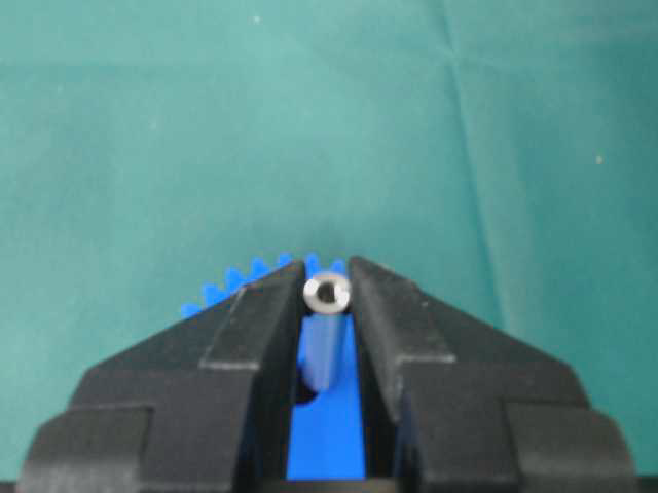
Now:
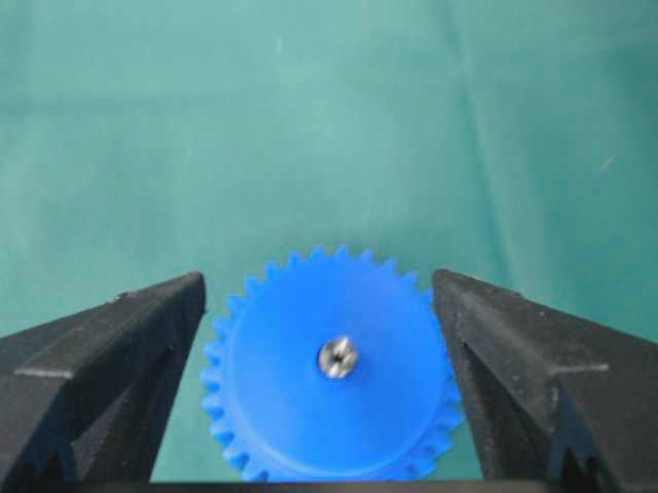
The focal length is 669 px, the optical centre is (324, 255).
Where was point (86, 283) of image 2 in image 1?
[38, 269]
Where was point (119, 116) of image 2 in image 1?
[78, 84]
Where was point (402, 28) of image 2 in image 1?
[389, 4]
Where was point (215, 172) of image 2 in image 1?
[183, 151]
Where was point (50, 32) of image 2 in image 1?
out of view
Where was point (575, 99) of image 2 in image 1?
[566, 91]
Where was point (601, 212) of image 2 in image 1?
[589, 212]
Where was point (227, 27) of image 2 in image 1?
out of view
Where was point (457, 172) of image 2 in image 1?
[441, 163]
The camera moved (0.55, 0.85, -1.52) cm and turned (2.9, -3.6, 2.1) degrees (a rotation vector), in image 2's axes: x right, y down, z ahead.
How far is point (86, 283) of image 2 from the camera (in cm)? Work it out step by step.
Match in image 1: (38, 269)
Lens distortion: small
With the camera's turn undone = (38, 269) rotated by (-2.9, 3.6, -2.1) degrees = (87, 312)
Shift in y = 312 − 283 = 29 px
Pixels from centre = 312 − 255 = 57 px
Depth = (focal length × move down − pixels from centre × move ahead) / shift = (669 × 0.85 − 57 × (-1.52)) / 29 = (568.65 − (-86.64)) / 29 = 655.29 / 29 = 22.6 cm
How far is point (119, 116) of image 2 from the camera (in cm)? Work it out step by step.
Match in image 1: (78, 84)
Lens distortion: small
With the camera's turn undone = (78, 84) rotated by (-2.9, 3.6, -2.1) degrees = (122, 131)
Shift in y = 131 − 116 = 15 px
Pixels from centre = 131 − 255 = -124 px
Depth = (focal length × move down − pixels from centre × move ahead) / shift = (669 × 0.85 − (-124) × (-1.52)) / 15 = (568.65 − 188.48) / 15 = 380.17 / 15 = 25.3 cm
